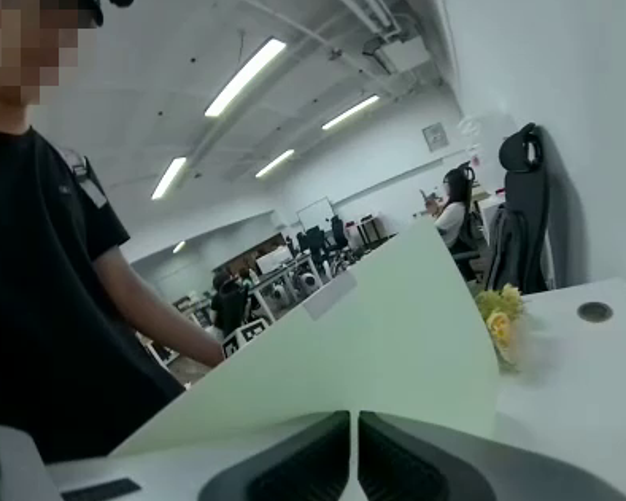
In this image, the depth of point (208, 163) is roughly 16.9 ft.
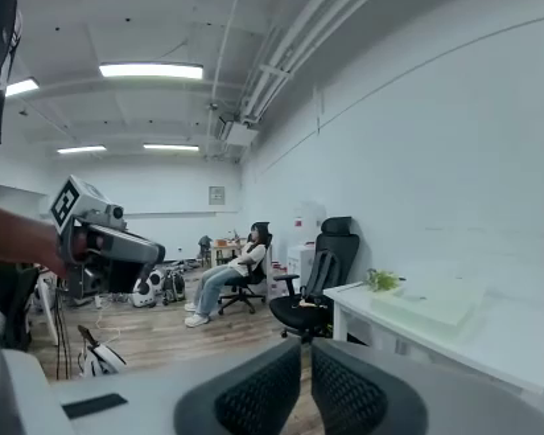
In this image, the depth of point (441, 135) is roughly 2.8 ft.
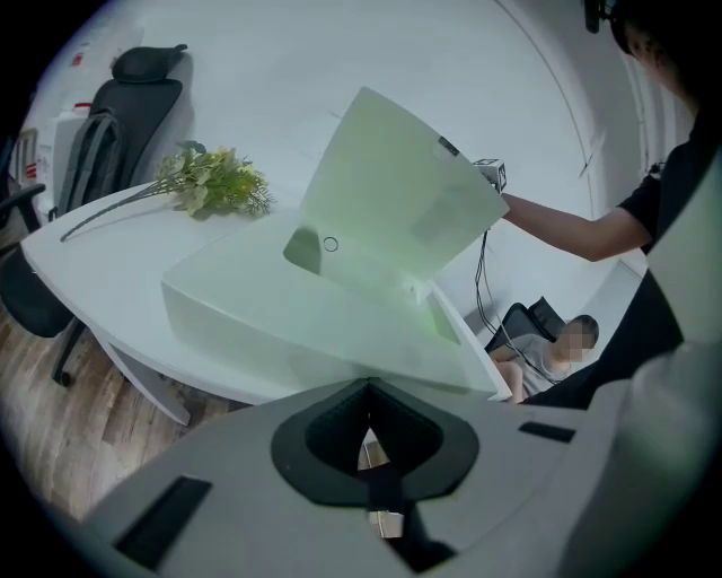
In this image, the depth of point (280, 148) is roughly 1.4 ft.
